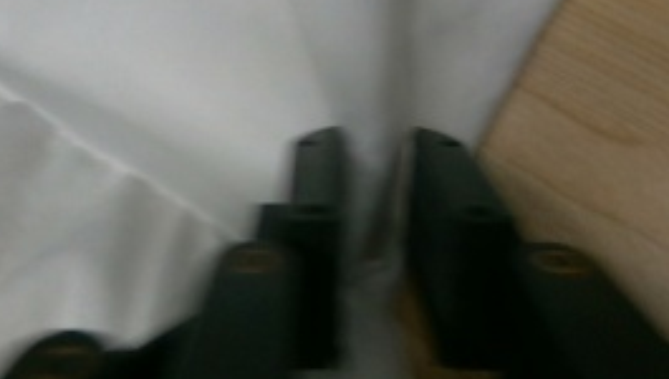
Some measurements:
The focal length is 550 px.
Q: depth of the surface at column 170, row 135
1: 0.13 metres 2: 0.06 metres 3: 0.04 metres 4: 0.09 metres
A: 1
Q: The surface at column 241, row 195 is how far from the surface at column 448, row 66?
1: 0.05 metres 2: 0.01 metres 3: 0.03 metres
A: 1
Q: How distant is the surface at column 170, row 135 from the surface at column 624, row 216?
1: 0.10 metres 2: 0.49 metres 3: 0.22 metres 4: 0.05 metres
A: 1
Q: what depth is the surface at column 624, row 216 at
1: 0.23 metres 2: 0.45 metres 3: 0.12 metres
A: 3
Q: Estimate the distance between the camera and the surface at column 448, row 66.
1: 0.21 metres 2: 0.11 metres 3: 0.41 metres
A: 2
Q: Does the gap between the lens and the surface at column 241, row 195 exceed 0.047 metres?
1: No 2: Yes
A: 2
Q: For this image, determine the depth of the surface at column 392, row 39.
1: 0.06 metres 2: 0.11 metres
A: 2
